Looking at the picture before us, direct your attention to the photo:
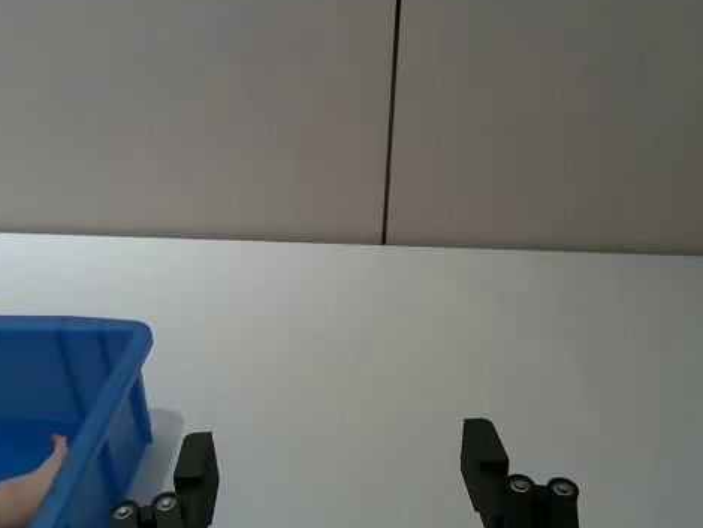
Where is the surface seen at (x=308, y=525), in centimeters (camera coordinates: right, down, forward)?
(-2.2, 13.4, 29.5)

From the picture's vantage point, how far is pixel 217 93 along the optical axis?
515 mm

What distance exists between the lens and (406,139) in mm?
527

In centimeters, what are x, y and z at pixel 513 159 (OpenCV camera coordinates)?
(14.3, -9.2, 53.2)

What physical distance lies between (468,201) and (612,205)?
5.06 inches

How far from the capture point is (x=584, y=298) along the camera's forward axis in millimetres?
491

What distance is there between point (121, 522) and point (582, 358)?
0.360 metres

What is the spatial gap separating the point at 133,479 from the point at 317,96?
342 millimetres

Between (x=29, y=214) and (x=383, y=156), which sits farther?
(x=29, y=214)

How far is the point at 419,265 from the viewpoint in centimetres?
53.2

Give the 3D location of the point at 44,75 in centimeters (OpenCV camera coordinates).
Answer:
(-27.1, -16.7, 51.3)

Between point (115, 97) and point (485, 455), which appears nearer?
point (485, 455)

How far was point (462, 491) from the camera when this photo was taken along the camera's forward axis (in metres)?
0.318

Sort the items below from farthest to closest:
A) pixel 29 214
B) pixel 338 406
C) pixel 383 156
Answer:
1. pixel 29 214
2. pixel 383 156
3. pixel 338 406

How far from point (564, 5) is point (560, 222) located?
0.608ft

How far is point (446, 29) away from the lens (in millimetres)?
484

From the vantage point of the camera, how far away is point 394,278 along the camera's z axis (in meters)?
0.510

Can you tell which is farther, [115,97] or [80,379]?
[115,97]

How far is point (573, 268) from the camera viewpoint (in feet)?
1.747

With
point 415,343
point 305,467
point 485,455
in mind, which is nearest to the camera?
point 485,455

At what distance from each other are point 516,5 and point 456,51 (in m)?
0.055

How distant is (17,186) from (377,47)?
36.9cm

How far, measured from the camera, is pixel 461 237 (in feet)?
1.870
